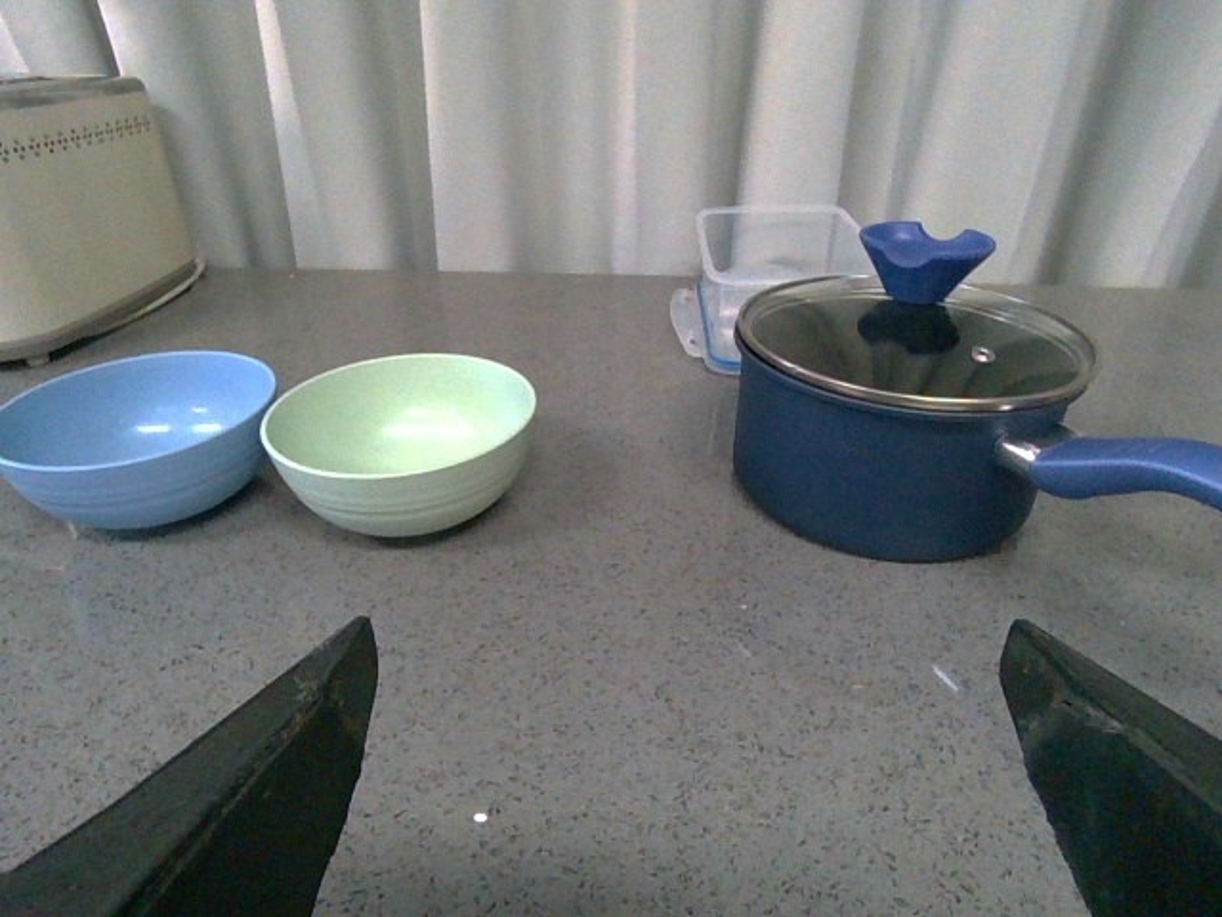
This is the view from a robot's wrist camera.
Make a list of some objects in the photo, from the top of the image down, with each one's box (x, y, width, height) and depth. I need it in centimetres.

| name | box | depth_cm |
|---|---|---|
| white curtain | [0, 0, 1222, 287] | 71.4 |
| beige toaster | [0, 76, 202, 287] | 60.2 |
| clear plastic container | [670, 204, 204, 170] | 73.2 |
| dark blue pot | [733, 340, 334, 222] | 34.3 |
| blue bowl | [0, 352, 275, 177] | 43.8 |
| light green bowl | [260, 353, 277, 184] | 43.9 |

